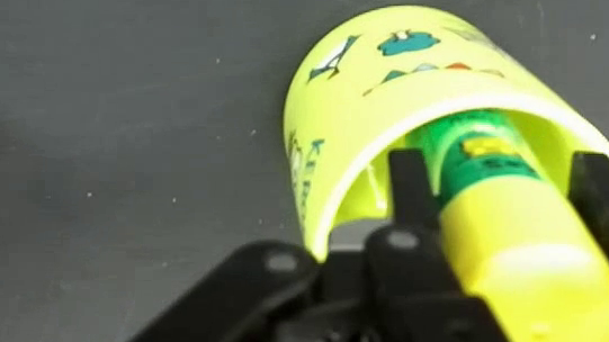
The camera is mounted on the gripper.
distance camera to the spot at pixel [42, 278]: 31 cm
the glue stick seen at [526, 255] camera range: 13 cm
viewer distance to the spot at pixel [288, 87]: 29 cm
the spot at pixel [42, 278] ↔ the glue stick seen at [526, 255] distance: 22 cm
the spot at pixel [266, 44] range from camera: 28 cm
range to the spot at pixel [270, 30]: 28 cm
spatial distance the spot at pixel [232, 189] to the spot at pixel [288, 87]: 4 cm
